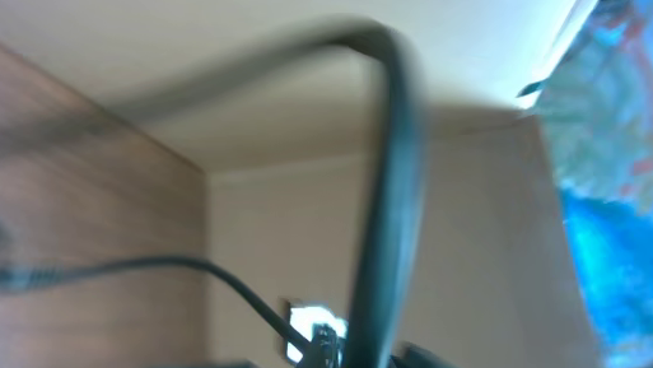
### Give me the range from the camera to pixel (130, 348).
25.9 in

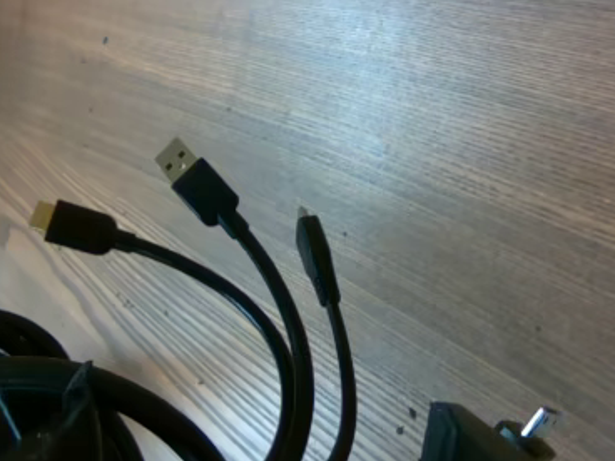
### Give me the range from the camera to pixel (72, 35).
23.0 in

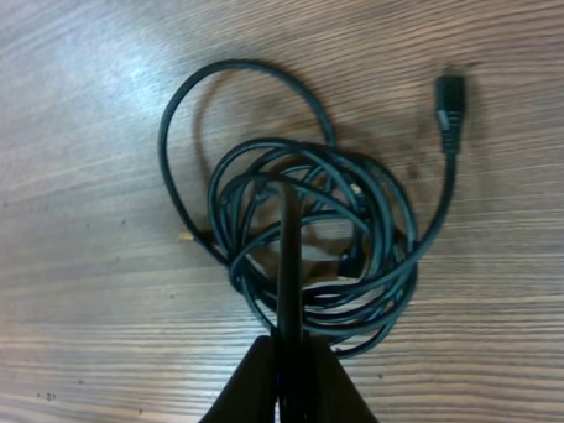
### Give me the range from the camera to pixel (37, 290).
14.9 in

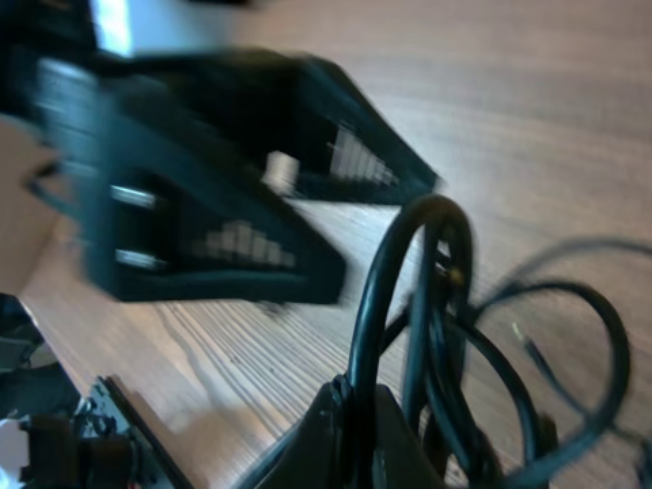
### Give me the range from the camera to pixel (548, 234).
14.1 in

